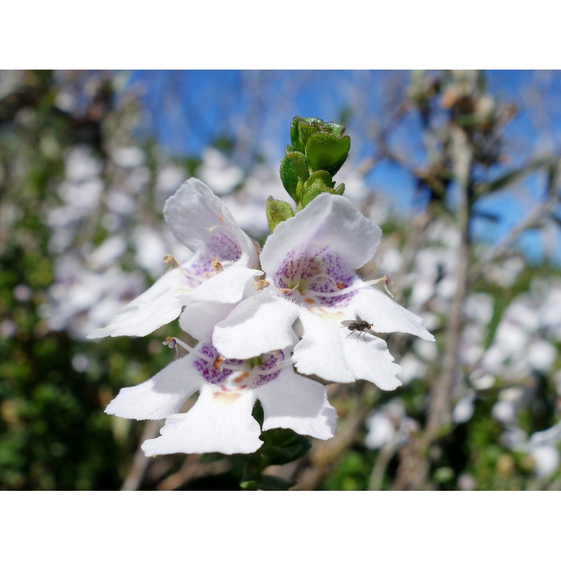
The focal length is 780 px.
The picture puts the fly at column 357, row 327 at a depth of 2.7 inches.
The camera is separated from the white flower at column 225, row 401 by 2.8 inches.
